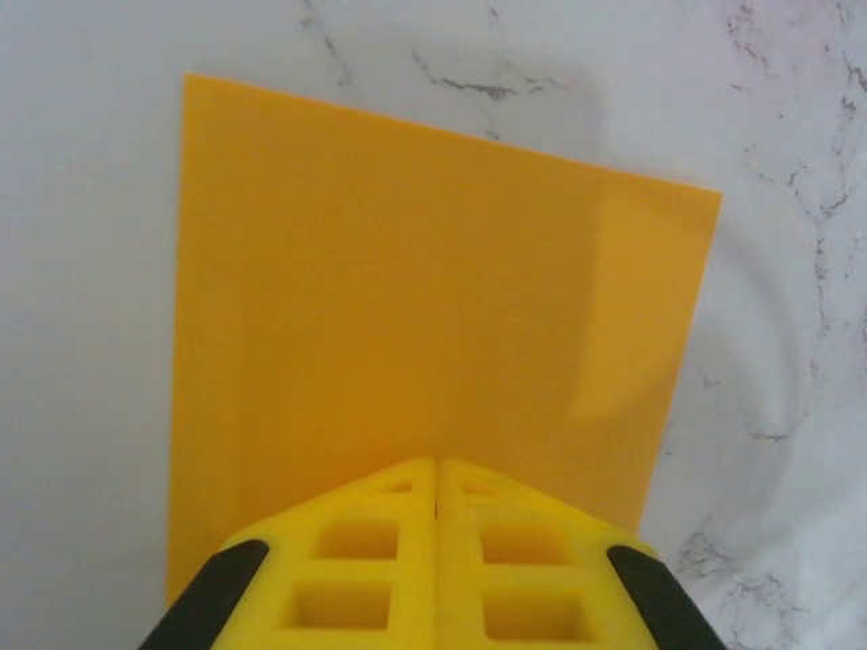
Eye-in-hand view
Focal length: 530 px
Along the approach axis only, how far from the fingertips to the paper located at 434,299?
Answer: Roughly 0.7 centimeters.
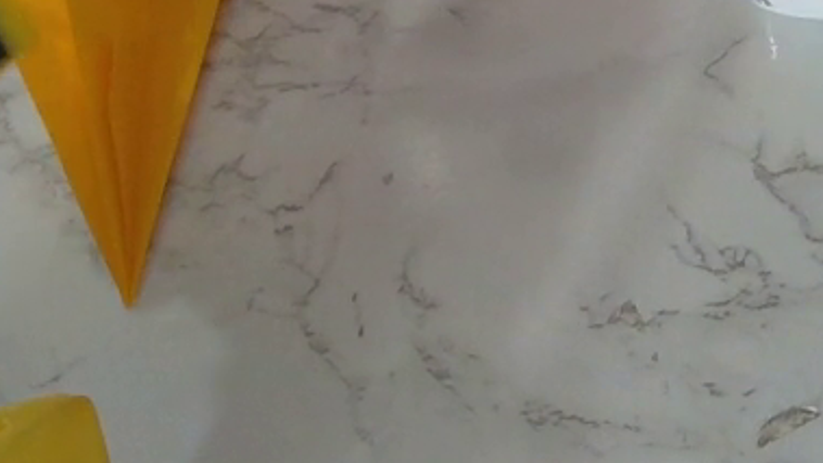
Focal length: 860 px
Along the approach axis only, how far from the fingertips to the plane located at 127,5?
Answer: Roughly 23.9 centimeters.
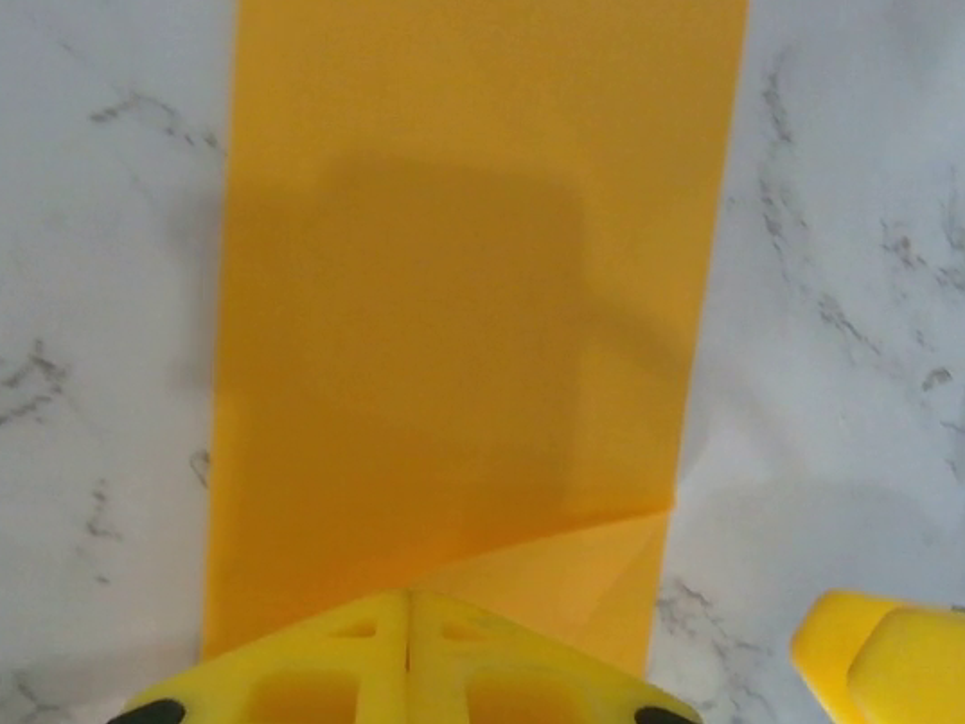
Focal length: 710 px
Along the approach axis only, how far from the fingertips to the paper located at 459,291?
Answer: Roughly 4.1 centimeters.
